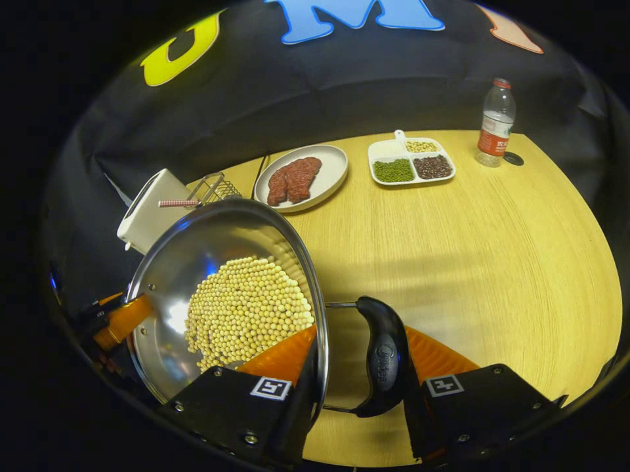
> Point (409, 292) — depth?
23.2 cm.
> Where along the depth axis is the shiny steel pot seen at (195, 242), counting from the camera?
22.6 cm.
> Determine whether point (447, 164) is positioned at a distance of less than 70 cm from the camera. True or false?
True.
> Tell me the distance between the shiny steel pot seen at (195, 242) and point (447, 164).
42.6 cm.
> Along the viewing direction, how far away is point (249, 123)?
45.9 cm.
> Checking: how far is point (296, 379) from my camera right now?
7.2 cm.
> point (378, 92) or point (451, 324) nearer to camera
Point (451, 324).
